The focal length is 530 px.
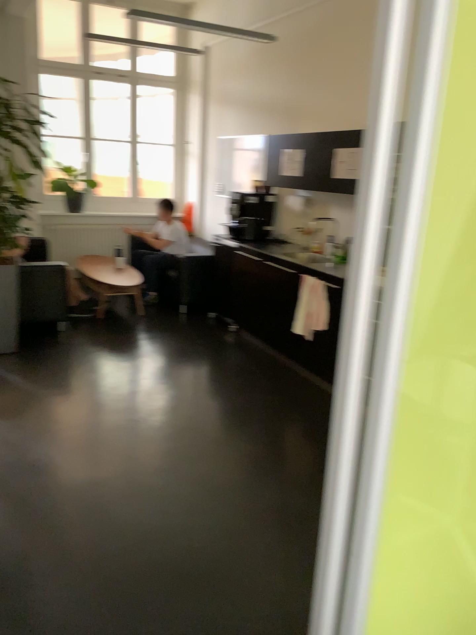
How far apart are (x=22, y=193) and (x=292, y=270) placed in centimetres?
216

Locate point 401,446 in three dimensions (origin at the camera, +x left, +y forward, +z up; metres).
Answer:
(-0.37, 1.20, -0.31)

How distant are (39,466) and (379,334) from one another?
2284mm

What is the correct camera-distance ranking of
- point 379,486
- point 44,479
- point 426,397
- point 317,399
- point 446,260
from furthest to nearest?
point 317,399
point 44,479
point 426,397
point 379,486
point 446,260

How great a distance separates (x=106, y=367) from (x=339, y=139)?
101 inches

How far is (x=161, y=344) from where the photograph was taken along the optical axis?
4750mm

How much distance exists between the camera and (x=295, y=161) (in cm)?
458

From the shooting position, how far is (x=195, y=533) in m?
2.35

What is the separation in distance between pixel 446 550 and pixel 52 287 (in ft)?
13.5

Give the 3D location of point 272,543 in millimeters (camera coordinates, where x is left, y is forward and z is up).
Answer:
(-156, 2314, -1019)

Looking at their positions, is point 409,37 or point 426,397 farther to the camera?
point 426,397

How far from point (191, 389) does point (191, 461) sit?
98 centimetres

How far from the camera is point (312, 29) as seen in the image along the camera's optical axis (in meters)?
4.45

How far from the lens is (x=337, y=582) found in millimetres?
1256

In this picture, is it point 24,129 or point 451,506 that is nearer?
point 451,506

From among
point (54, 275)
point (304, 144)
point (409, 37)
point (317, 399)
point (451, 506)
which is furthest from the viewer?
point (54, 275)

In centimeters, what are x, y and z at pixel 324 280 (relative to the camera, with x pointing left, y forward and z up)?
(-66, 396, 23)

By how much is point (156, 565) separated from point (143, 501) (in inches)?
17.3

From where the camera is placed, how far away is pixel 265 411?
11.7 feet

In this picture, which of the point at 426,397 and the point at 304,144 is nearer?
the point at 426,397

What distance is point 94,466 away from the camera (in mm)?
2814

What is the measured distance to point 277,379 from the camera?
412cm

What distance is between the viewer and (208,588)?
6.72ft
